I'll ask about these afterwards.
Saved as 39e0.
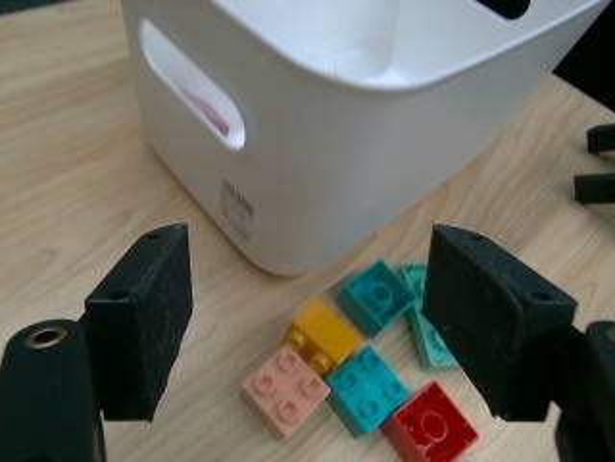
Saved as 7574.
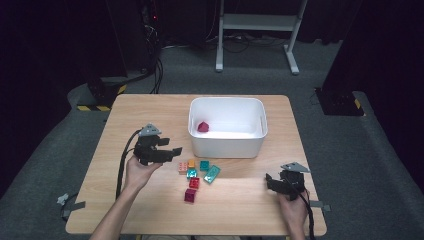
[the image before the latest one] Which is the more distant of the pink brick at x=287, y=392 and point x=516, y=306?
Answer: The pink brick at x=287, y=392
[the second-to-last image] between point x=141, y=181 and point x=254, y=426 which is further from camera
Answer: Point x=141, y=181
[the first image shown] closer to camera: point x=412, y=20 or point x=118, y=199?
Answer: Point x=118, y=199
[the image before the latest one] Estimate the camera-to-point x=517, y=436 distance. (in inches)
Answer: 9.3 inches
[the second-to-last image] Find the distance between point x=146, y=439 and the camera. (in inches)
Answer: 7.5 inches
